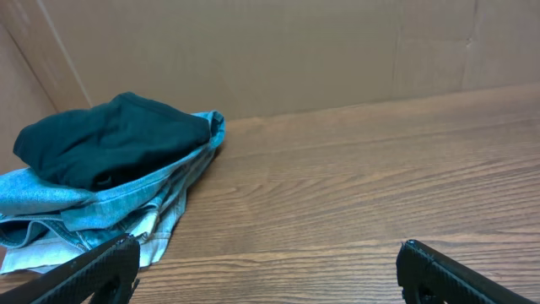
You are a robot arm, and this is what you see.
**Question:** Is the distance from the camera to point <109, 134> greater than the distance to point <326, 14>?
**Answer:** no

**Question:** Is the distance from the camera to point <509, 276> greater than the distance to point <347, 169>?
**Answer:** no

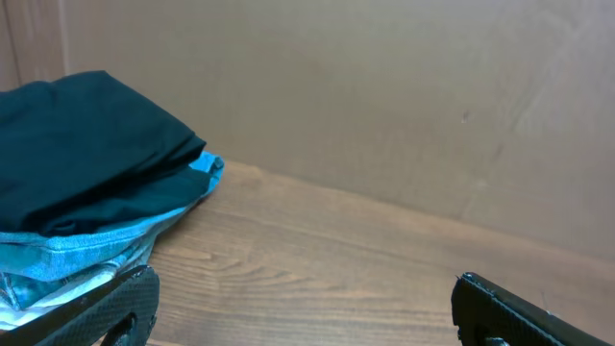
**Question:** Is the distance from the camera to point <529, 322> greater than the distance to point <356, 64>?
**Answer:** no

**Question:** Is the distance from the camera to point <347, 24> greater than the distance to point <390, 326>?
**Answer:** yes

